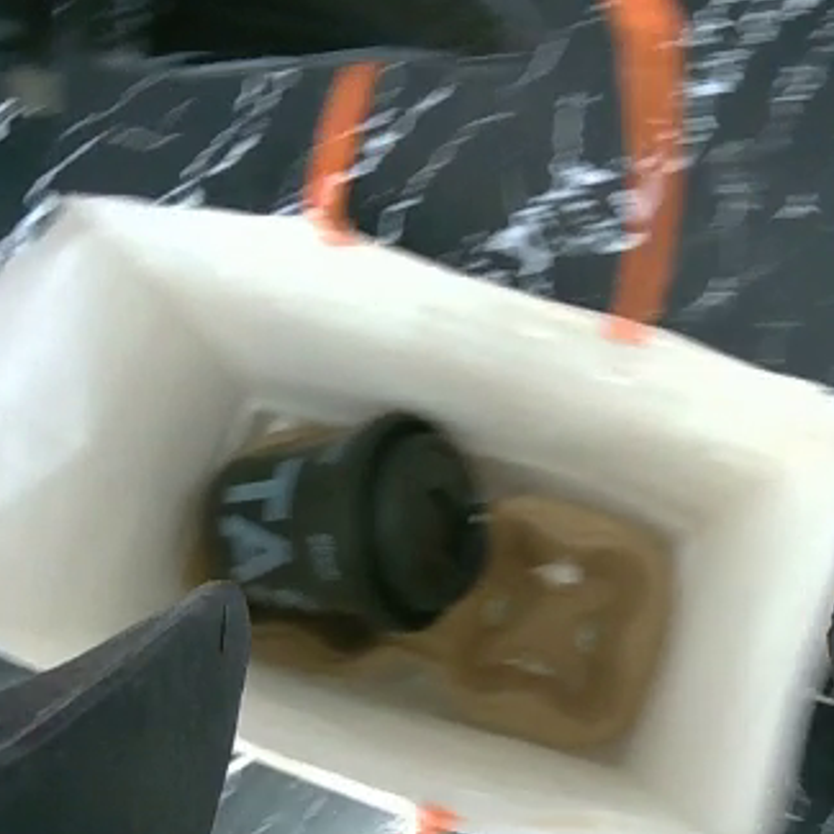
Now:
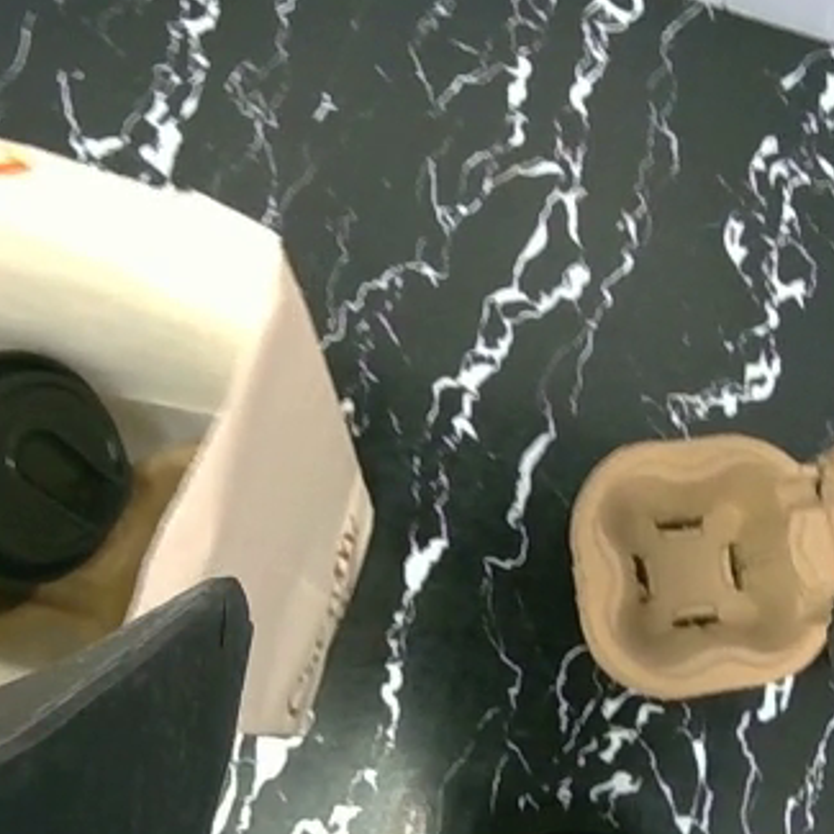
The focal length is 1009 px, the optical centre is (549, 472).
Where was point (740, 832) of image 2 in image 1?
out of view
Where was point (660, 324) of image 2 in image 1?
out of view
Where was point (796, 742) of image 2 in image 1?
out of view
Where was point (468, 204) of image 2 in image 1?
out of view
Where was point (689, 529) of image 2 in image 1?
out of view
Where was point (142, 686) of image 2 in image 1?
on the gripper
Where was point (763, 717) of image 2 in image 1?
out of view
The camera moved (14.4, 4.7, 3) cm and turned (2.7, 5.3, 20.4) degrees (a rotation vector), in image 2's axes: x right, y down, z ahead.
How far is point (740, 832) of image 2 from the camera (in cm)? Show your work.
Same point in image 1: out of view, so can't triangulate
Depth ≈ 46.2 cm
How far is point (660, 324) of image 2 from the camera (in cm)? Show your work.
Same point in image 1: out of view, so can't triangulate
Depth ≈ 51.4 cm
